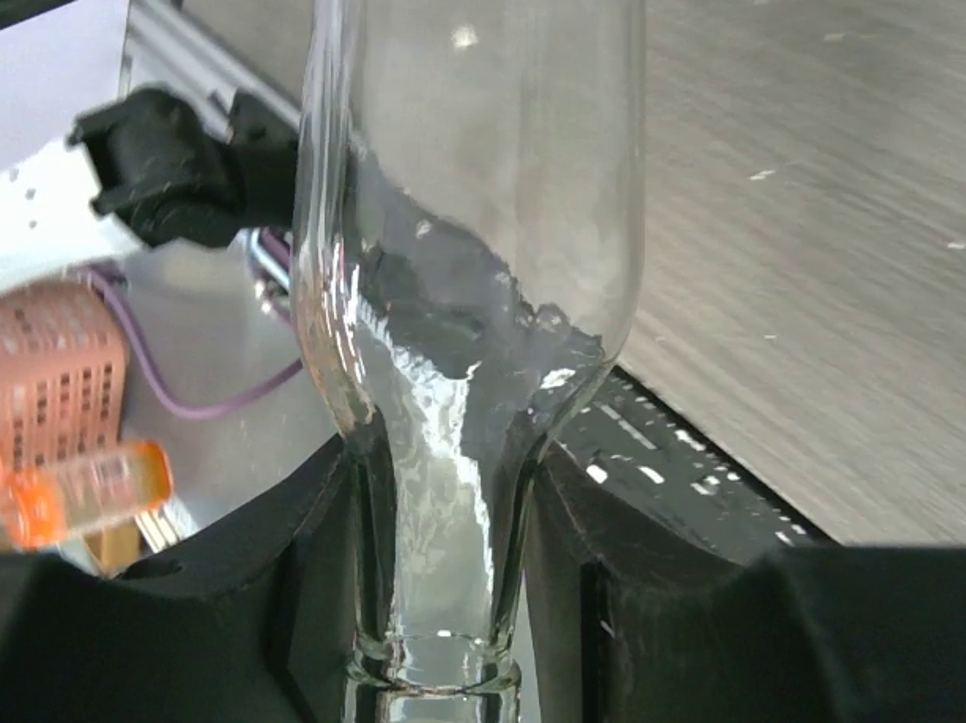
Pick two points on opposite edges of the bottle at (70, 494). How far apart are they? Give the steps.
Physical span: about 7.6 cm
Edges: (61, 461), (81, 534)
Span in the image = sqrt((81 - 61)^2 + (534 - 461)^2) = 76 px
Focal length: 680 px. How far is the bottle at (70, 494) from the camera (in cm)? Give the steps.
Depth = focal length * physical span / span in the image = 680 * 7.6 / 76 = 68.0 cm
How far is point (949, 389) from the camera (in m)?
0.263
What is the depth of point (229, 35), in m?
0.551
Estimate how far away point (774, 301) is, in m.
0.302
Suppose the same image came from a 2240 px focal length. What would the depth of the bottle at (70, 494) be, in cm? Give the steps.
Depth = focal length * physical span / span in the image = 2240 * 7.6 / 76 = 224.0 cm
